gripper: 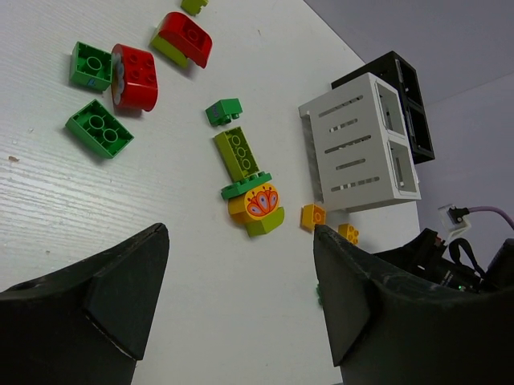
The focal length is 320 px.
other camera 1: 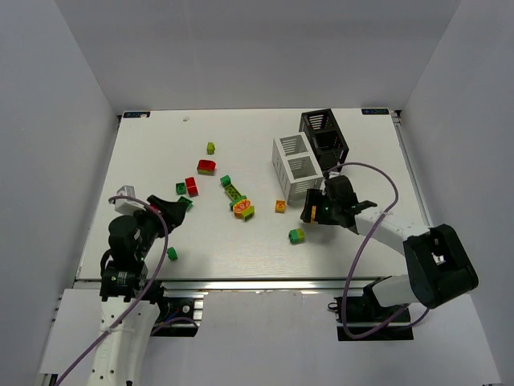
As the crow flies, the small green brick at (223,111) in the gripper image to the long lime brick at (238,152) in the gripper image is 54 mm.
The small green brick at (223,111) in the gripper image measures 27 mm across.
